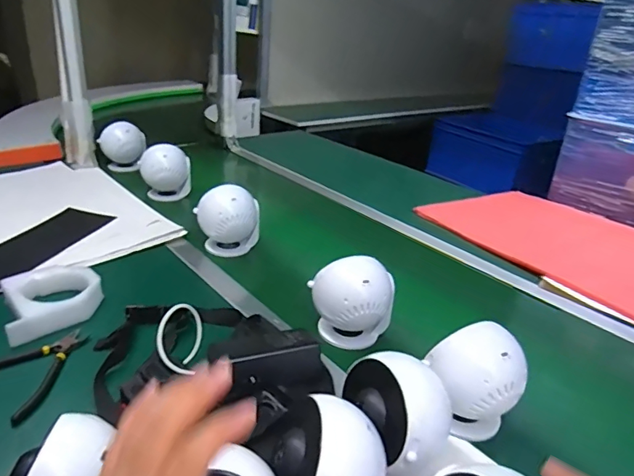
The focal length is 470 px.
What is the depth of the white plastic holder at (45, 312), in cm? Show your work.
Edge pixels: (4, 326), (103, 296)
Real span: about 15.2 cm
Span in pixels = sqrt((103 - 4)^2 + (326 - 296)^2) = 103 px
Distance = focal length * real span / span in pixels = 470 * 15.2 / 103 = 69.4 cm
